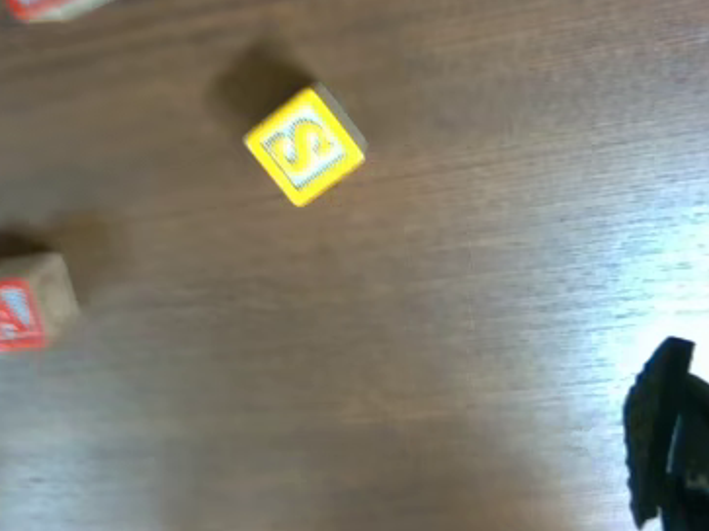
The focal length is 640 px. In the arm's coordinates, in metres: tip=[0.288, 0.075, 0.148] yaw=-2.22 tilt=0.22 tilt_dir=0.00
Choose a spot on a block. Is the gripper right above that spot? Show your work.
Block: at (307, 145)
Spot straight below the gripper: (325, 187)
Gap right in the image: about -0.007 m
Gap up in the image: about 0.015 m
Image right, in the arm's axes = (cos(yaw), sin(yaw)) = (cos(-2.22), sin(-2.22)) = (-0.605, -0.797)
Image up, in the arm's axes = (-sin(yaw), cos(yaw)) = (0.797, -0.605)
Move = gap right * image right + gap up * image up = -0.007 * (-0.605, -0.797) + 0.015 * (0.797, -0.605) = (0.016, -0.003) m
New position = tip + move = (0.288, 0.075) + (0.016, -0.003) = (0.304, 0.072) m
Length of the move = sqrt(0.016^2 + (-0.003)^2) = 0.016 m
Lined up (within 0.02 m)? 0.016 < 0.02, so yes
